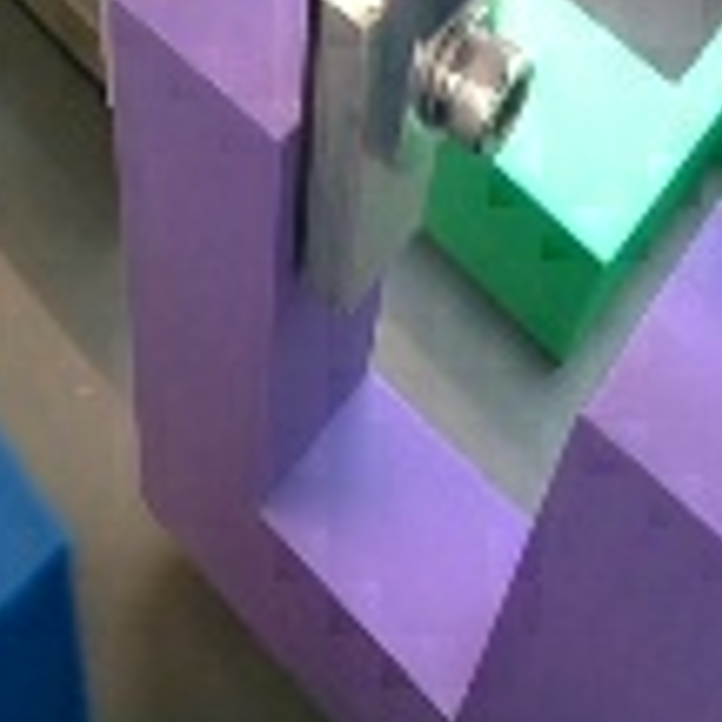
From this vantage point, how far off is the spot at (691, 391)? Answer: Approx. 11.4 centimeters.
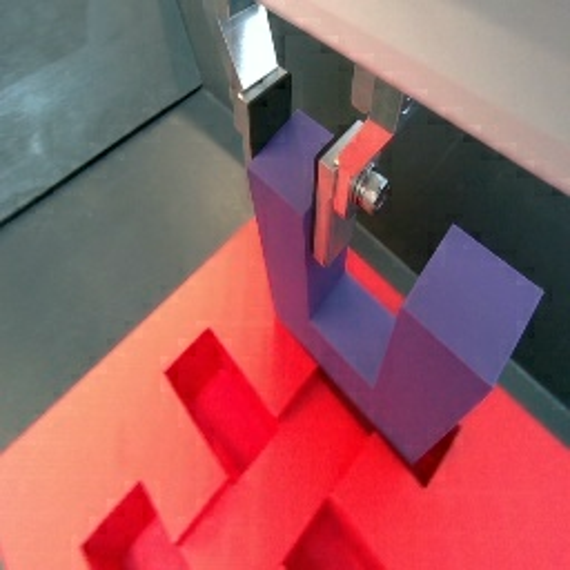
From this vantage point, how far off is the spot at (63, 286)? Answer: Approx. 30.5 centimeters.
